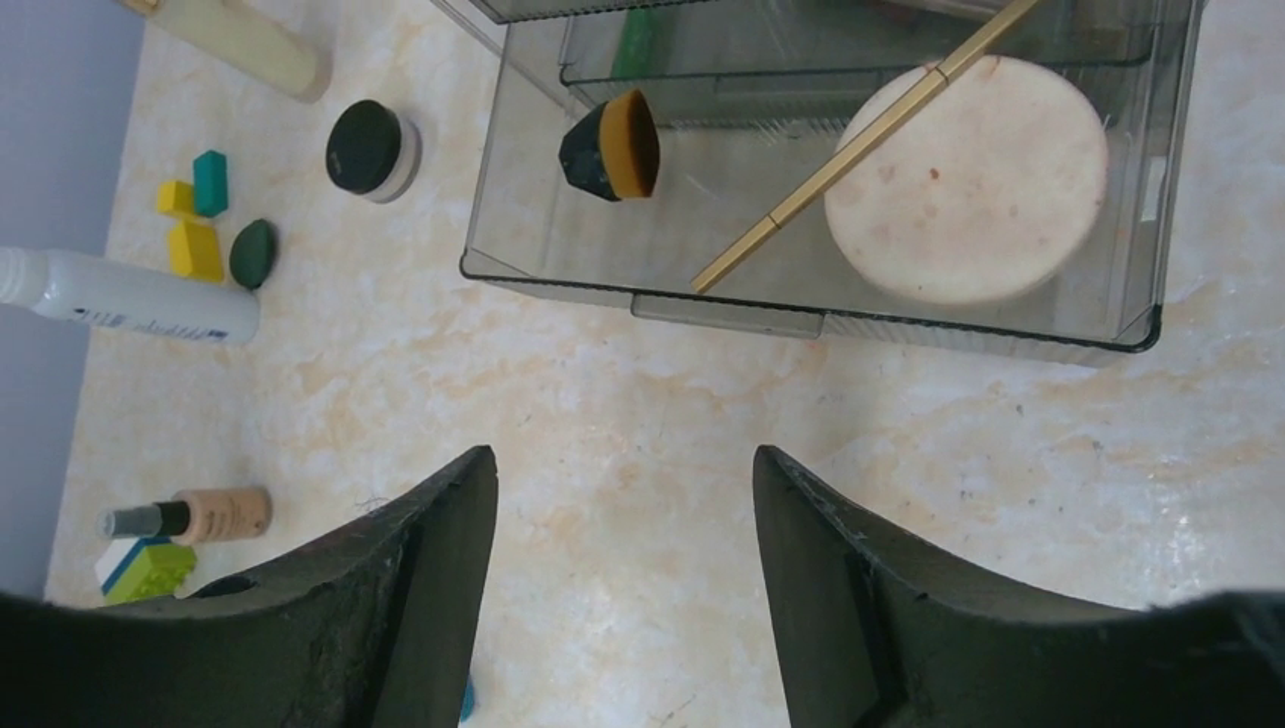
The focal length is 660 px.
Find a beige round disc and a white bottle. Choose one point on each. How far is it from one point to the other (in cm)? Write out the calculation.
Beige round disc: at (961, 213), depth ~ 22.1 cm
White bottle: at (73, 287), depth ~ 39.5 cm
Gap in the image plane ~ 45.5 cm
Depth gap = 39.5 - 22.1 = 17.4 cm
Distance = sqrt(gap in the image plane**2 + depth gap**2) = sqrt(45.5**2 + 17.4**2) = 48.7 cm
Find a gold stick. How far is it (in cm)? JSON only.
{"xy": [970, 52], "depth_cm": 21.8}
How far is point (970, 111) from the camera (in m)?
0.222
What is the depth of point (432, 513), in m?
0.101
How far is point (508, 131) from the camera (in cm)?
28.6
